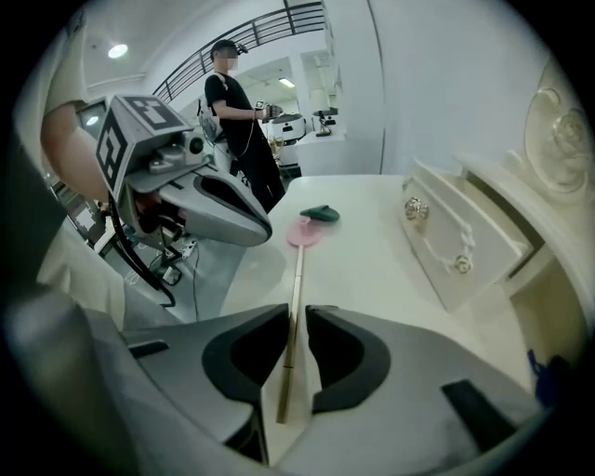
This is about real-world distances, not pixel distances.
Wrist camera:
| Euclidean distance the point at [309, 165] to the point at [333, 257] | 0.984 m |
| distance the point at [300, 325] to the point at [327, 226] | 0.126 m |
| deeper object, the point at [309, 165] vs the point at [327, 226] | The point at [309, 165] |
